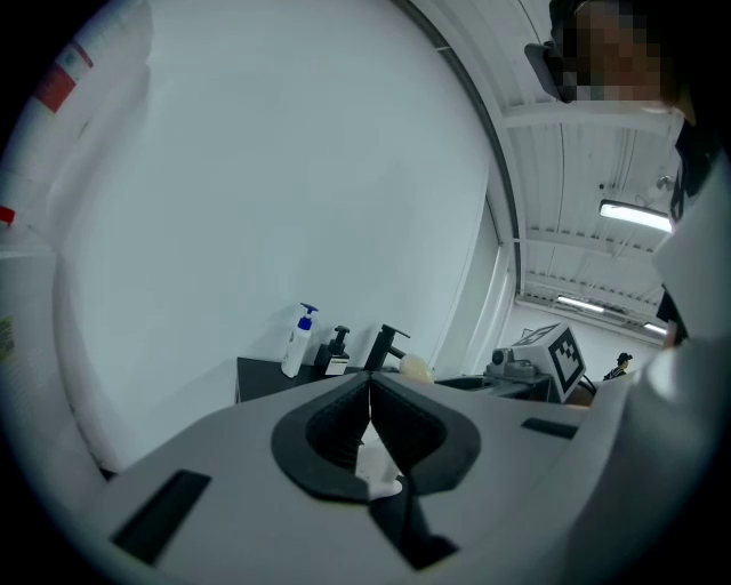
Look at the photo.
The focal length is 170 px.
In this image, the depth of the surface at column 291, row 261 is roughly three hundred sixty-nine millimetres.
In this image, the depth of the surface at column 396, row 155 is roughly four hundred eighty-two millimetres.
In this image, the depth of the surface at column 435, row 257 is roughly seven hundred nine millimetres.
